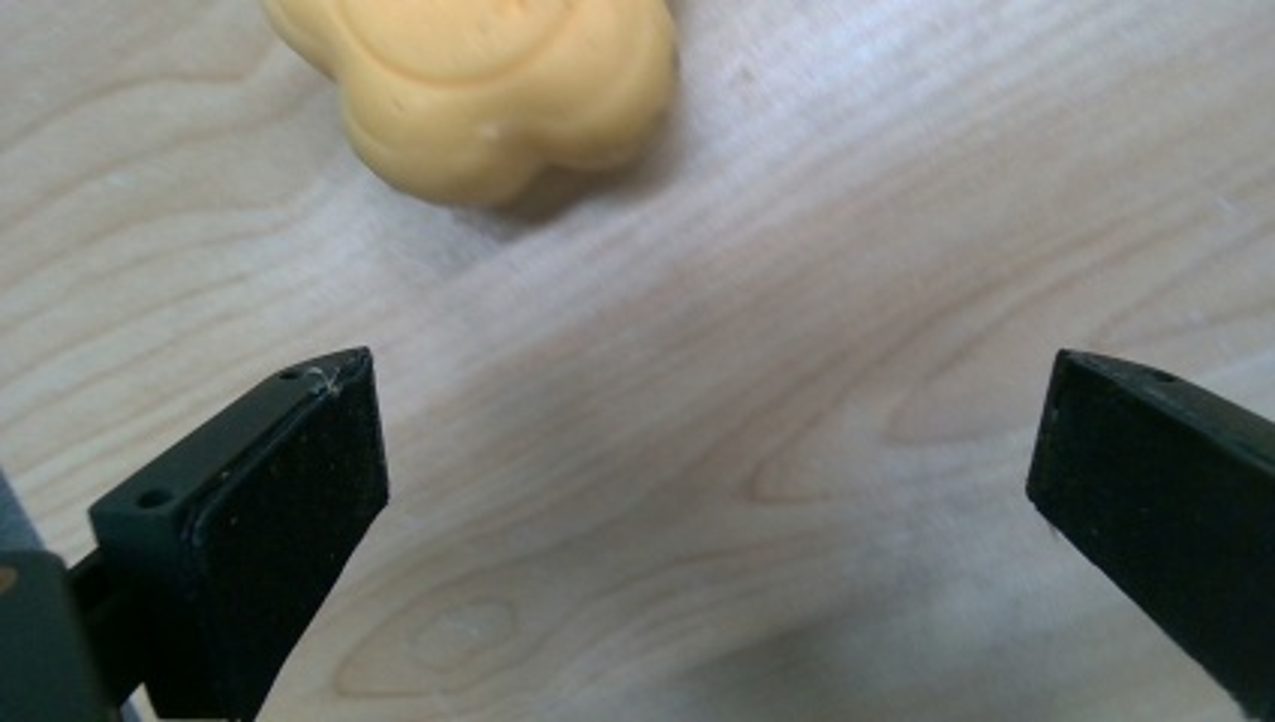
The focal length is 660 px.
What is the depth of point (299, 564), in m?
0.070
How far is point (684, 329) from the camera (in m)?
0.124
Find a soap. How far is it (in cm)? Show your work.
Position in the image: (482, 91)
Edge pixels: (344, 103), (672, 103)
Span in the image = 672 − 344 = 328 px
True span ≈ 4.7 cm
Distance = focal length × true span ÷ span in the image = 660 × 4.7 ÷ 328 = 9.5 cm
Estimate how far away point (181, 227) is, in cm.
13.3
